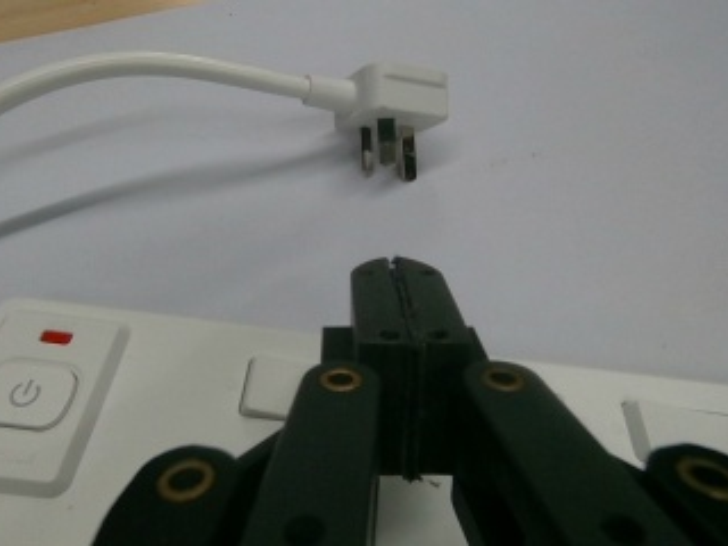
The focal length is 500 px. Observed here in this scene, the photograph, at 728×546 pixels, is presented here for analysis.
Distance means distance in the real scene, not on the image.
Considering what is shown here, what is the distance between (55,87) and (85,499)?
0.369 feet

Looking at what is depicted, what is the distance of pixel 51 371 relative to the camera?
0.334ft

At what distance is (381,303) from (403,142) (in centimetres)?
11.7

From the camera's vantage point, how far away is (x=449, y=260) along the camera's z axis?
0.173 meters

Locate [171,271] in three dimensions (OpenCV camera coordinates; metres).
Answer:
(-0.061, 0.000, 0.154)

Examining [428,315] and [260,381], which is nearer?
[428,315]

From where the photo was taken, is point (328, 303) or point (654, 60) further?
point (654, 60)

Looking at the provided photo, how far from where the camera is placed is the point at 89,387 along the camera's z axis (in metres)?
0.101

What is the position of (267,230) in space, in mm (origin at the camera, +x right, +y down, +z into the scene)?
(-34, -15, 170)

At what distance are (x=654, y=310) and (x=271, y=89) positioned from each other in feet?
0.488

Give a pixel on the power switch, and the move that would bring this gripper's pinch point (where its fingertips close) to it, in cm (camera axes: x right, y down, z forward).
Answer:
(26, 396), offset (-7.4, 1.8, -1.6)

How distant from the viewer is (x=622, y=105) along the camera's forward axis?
0.814 feet

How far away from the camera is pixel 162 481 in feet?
0.180

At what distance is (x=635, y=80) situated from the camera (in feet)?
0.870

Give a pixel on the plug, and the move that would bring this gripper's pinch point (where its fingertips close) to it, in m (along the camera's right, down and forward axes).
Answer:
(387,108), offset (0.004, -0.064, 0.056)

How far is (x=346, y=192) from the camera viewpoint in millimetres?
186

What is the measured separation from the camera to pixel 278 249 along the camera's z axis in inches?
6.53

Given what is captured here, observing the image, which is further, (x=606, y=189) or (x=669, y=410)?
(x=606, y=189)

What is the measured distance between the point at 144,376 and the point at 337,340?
0.049 metres
